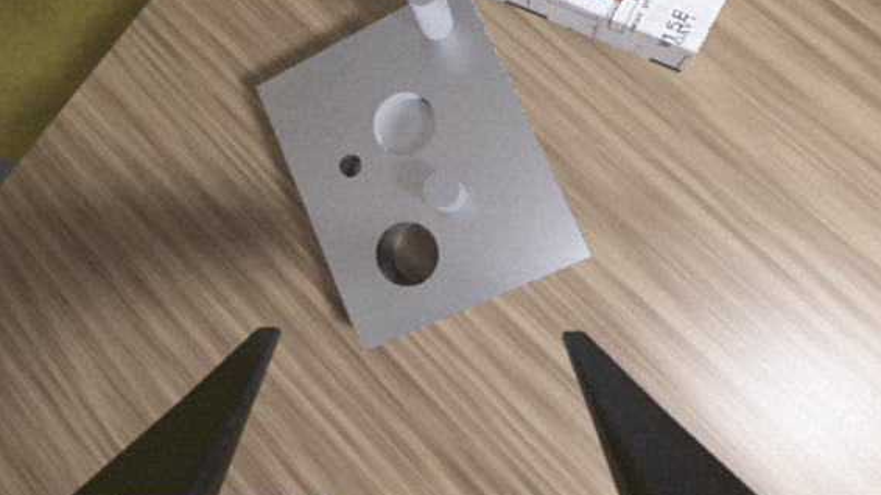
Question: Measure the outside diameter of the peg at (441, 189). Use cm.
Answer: 1.5 centimeters

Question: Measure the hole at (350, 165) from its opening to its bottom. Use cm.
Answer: 2.0 centimeters

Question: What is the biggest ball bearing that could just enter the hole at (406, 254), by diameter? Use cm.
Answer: 3.0 centimeters

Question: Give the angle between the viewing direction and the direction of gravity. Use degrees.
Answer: 9 degrees

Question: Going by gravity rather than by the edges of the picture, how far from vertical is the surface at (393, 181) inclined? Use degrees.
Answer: 90 degrees

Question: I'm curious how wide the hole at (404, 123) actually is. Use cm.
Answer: 3.0 centimeters

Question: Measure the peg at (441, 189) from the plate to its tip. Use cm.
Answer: 2.3 centimeters

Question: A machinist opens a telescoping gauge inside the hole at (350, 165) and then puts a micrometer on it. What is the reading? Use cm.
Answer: 1.1 centimeters

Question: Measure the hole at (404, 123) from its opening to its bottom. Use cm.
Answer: 1.0 centimeters

